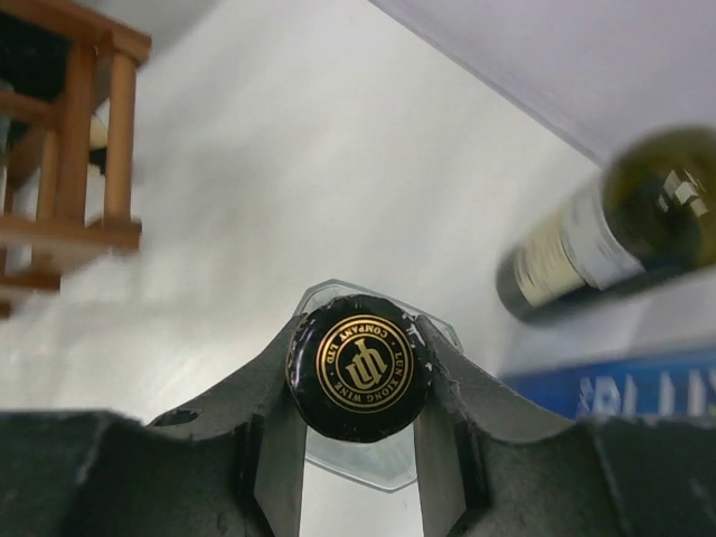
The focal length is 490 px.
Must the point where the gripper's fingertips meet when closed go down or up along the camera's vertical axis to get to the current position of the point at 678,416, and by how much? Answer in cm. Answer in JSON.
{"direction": "down", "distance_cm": 3.4}

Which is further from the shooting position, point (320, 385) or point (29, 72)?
point (29, 72)

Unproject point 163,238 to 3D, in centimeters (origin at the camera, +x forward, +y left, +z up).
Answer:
(40.8, 16.3, 2.5)

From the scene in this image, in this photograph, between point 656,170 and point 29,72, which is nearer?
point 656,170

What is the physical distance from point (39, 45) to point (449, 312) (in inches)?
15.62

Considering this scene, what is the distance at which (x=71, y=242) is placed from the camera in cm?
22.9

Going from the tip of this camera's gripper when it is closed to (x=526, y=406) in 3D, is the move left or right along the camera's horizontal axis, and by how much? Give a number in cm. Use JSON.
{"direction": "right", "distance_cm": 2.7}

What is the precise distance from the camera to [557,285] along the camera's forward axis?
0.306m

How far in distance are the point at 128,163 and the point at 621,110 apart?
382mm

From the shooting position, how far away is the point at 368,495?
36.1 cm

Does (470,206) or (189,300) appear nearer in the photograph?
(189,300)

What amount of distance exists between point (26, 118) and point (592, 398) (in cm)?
39.0

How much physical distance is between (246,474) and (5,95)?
35.5 centimetres

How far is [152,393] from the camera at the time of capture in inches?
14.74

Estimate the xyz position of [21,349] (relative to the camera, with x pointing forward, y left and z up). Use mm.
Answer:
(379, 263, -63)

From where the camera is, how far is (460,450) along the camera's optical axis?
7.3 centimetres

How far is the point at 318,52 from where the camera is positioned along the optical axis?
0.464 meters

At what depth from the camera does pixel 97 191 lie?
0.409 meters

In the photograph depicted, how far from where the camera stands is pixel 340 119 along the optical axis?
0.446 meters

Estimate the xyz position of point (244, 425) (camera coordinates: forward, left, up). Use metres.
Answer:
(0.069, 0.016, -0.022)

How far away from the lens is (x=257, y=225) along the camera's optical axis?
1.361 feet

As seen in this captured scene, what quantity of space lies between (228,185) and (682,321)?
1.342ft

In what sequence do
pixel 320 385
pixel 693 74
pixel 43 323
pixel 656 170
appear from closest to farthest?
pixel 320 385
pixel 656 170
pixel 693 74
pixel 43 323

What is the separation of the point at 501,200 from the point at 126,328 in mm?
333

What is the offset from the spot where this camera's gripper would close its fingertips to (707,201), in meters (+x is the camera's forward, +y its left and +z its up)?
(0.056, -0.151, 0.046)

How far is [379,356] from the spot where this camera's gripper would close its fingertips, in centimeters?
5.1

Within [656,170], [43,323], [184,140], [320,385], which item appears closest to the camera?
[320,385]
